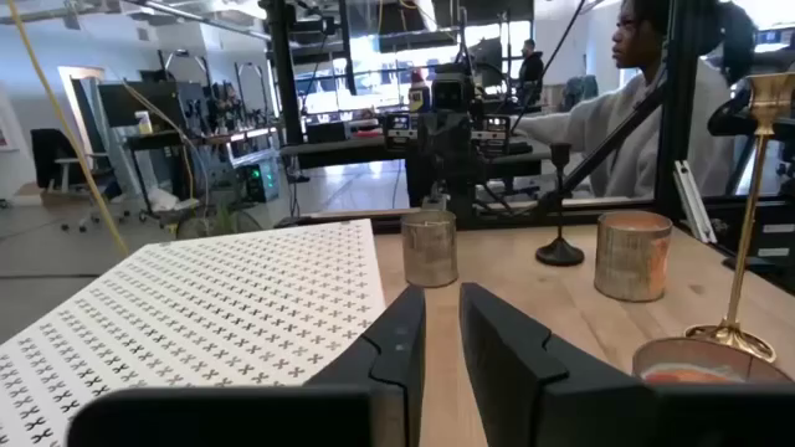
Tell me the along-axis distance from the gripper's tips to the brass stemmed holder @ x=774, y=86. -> 216 millimeters
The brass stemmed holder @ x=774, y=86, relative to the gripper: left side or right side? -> right
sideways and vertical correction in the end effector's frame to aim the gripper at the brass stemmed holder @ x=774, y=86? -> right: 264 millimeters, up: 53 millimeters
